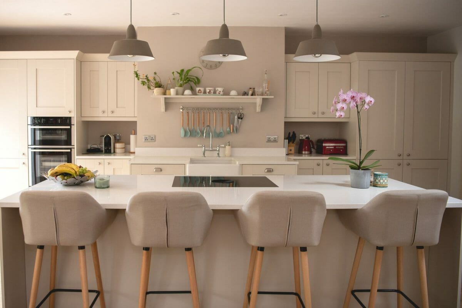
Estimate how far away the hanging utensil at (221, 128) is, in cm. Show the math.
Endpoints: (222, 112), (220, 137)
True size ≈ 30.1 cm
Apparent size = √((222 - 220)² + (137 - 112)²) = 25 px
Focal length ≈ 400 px
Depth = focal length × true size / apparent size = 400 × 30.1 / 25 = 481.6 cm
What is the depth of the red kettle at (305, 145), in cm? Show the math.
Endpoints: (306, 136), (306, 154)
True size ≈ 22.6 cm
Apparent size = 154 - 136 = 18 px
Depth = focal length × true size / apparent size = 400 × 22.6 / 18 = 502.2 cm
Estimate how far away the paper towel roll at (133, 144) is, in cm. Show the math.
Endpoints: (133, 134), (133, 152)
True size ≈ 22.7 cm
Apparent size = 152 - 134 = 18 px
Depth = focal length × true size / apparent size = 400 × 22.7 / 18 = 504.4 cm
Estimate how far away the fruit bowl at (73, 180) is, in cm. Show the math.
Endpoints: (42, 175), (97, 172)
True size ≈ 34.8 cm
Apparent size = √((97 - 42)² + (175 - 172)²) = 55 px
Depth = focal length × true size / apparent size = 400 × 34.8 / 55 = 253.1 cm
